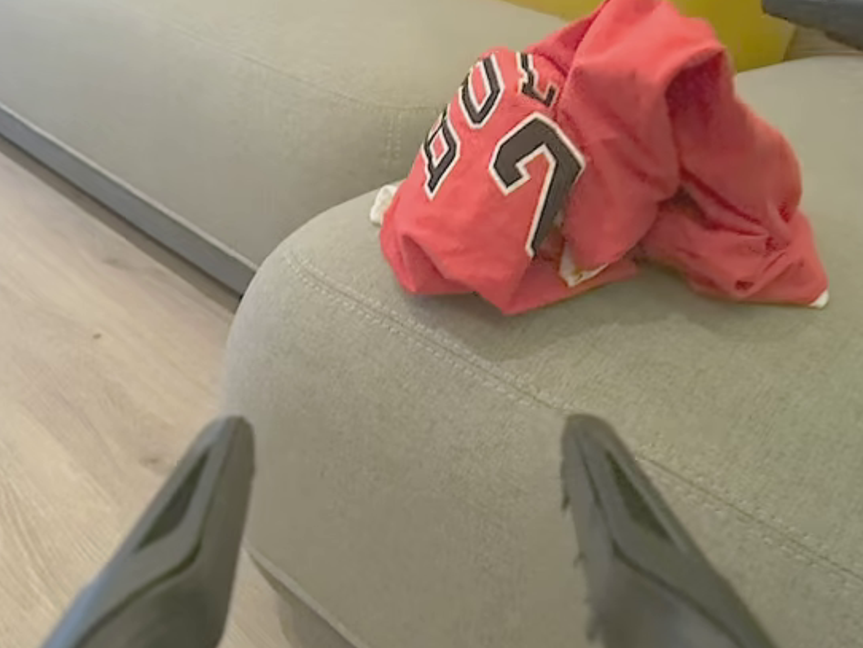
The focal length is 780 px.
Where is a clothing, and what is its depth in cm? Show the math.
Position in the image: (601, 164)
Opposite edges: (417, 152), (785, 141)
Apparent size = √((785 - 417)² + (152 - 141)²) = 368 px
True size ≈ 18.2 cm
Distance = focal length · true size / apparent size = 780 · 18.2 / 368 = 38.6 cm
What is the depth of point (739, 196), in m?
0.380
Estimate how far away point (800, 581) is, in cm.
30.9
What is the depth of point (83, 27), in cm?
101.5
